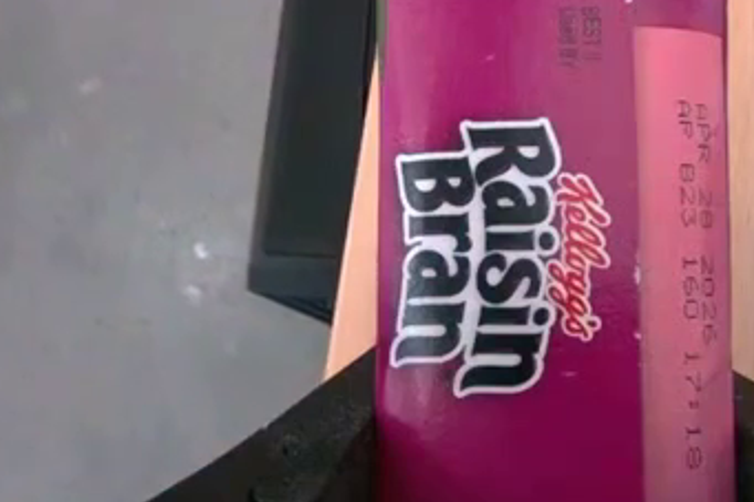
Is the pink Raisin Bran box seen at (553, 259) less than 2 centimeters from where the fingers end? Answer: nope
